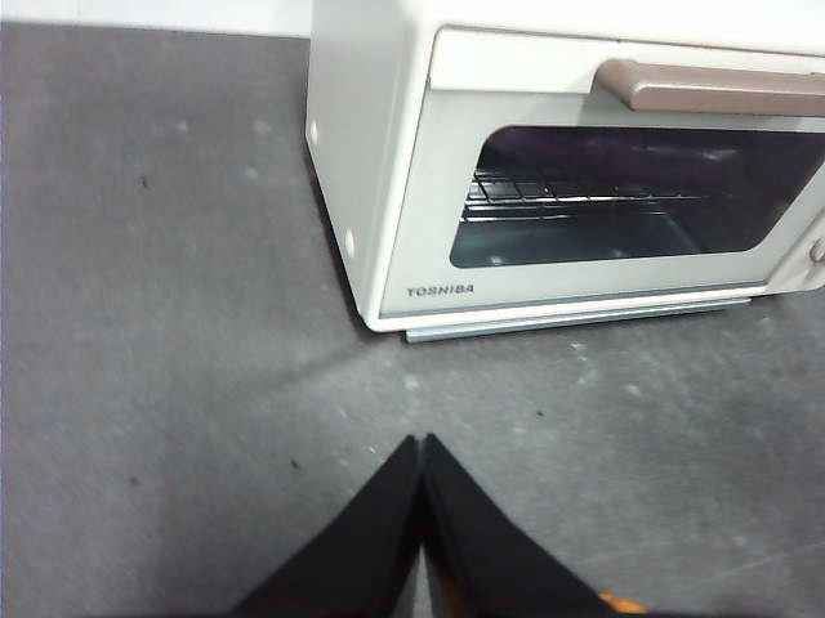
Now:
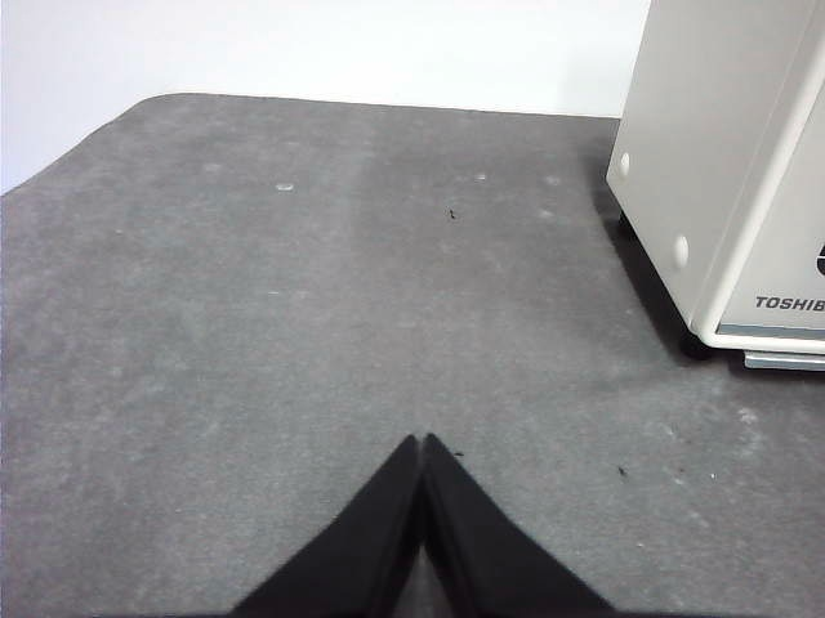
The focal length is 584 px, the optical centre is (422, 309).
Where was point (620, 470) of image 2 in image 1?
[292, 463]
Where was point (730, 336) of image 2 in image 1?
[391, 320]
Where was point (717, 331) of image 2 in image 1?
[380, 318]
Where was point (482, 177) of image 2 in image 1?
[183, 126]
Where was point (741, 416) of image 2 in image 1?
[405, 384]
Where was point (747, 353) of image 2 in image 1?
[408, 331]
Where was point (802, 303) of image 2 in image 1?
[445, 289]
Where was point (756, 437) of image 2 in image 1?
[413, 403]
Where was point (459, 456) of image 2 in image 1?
[135, 484]
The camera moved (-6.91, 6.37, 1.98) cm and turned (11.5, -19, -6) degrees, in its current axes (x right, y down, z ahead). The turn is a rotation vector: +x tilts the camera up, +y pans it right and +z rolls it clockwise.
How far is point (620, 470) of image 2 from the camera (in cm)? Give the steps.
Same point in image 1: (292, 463)
Lens distortion: small
With the camera's turn undone = (292, 463) rotated by (-11.5, 19, 6) degrees = (463, 587)
Shift in x = 463 - 620 = -157 px
Pixels from centre = 463 - 422 = 41 px
Depth = (focal length * move right - pixels from centre * move ahead) / shift = (584 * (-6.91) - 41 * 1.98) / (-157) = (-4035.44 - 81.18) / (-157) = -4116.62 / (-157) = 26.2 cm
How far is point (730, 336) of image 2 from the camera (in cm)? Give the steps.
Same point in image 1: (391, 320)
Lens distortion: small
With the camera's turn undone = (391, 320) rotated by (-11.5, 19, 6) degrees = (583, 450)
Shift in x = 583 - 730 = -147 px
Pixels from centre = 583 - 422 = 161 px
Depth = (focal length * move right - pixels from centre * move ahead) / shift = (584 * (-6.91) - 161 * 1.98) / (-147) = (-4035.44 - 318.78) / (-147) = -4354.22 / (-147) = 29.6 cm
